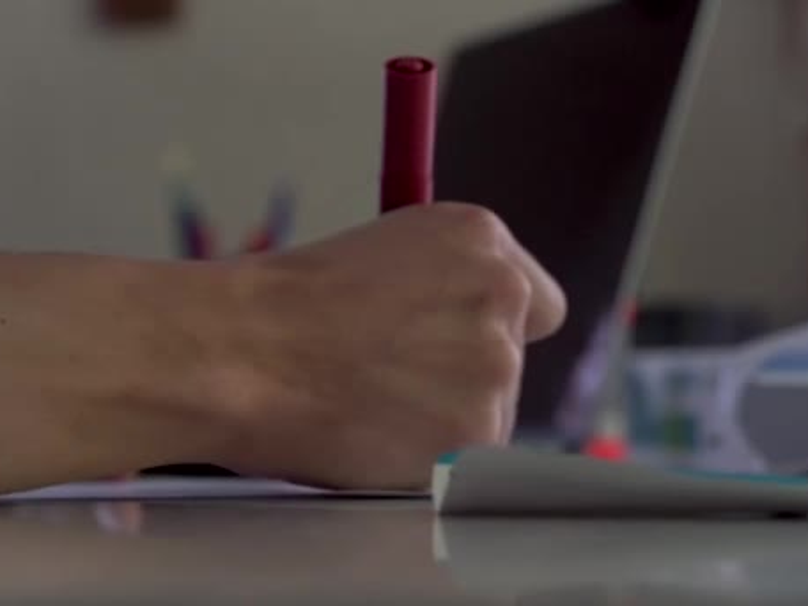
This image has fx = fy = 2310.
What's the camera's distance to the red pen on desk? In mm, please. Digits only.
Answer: 757
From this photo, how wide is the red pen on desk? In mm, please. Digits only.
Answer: 16
